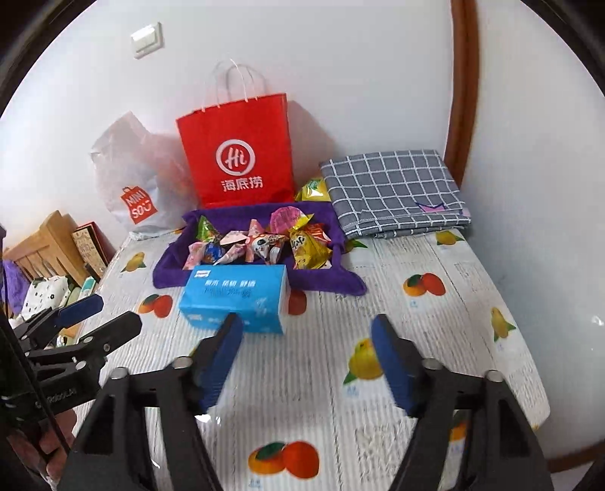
is the spot at (x=299, y=437) nearer to camera compared to the tissue pack seen at (x=236, y=298)
[A] No
[B] Yes
Answer:
[B] Yes
Let me know the depth of the spot at (x=470, y=159).
[A] 50 cm
[B] 89 cm
[C] 28 cm
Answer:
[A] 50 cm
Estimate the camera's range to the spot at (x=195, y=99).
[A] 8 cm
[B] 24 cm
[C] 14 cm
[D] 42 cm
Answer:
[D] 42 cm
Relative to the camera, is the spot at (x=204, y=205) nearer than the spot at (x=409, y=357)?
[A] Yes
[B] No
Answer:
[B] No
Find the distance between the spot at (x=294, y=190) and the camera.
[A] 6 cm
[B] 52 cm
[C] 25 cm
[D] 12 cm
Answer:
[B] 52 cm
